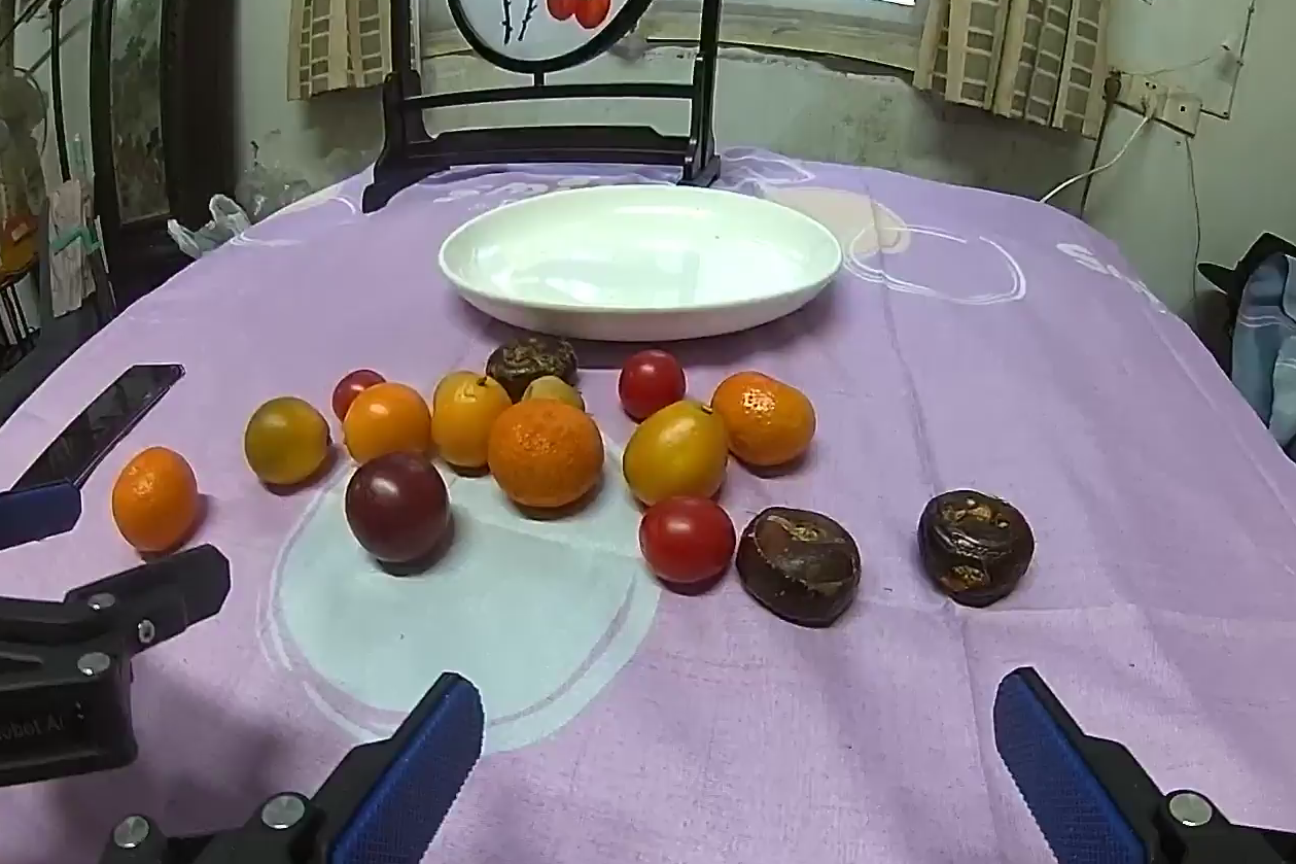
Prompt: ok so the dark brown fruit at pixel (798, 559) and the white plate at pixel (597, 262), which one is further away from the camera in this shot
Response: The white plate.

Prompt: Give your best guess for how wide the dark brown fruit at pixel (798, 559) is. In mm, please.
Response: Approx. 40 mm.

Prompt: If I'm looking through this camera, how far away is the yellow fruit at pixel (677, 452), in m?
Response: Approx. 0.218 m.

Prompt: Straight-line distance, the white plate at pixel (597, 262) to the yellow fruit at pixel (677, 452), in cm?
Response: Approx. 24.8 cm.

